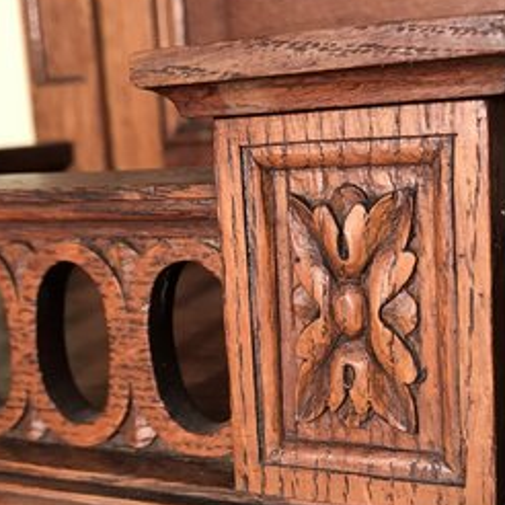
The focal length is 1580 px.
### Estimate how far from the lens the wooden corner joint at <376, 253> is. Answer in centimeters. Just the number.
33.0

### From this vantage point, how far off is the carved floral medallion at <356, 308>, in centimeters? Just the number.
33.3

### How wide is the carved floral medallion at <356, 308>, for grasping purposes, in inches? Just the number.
1.0

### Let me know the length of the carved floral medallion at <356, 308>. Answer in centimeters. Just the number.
5.1

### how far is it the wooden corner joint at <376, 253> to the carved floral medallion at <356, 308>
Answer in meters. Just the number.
0.013

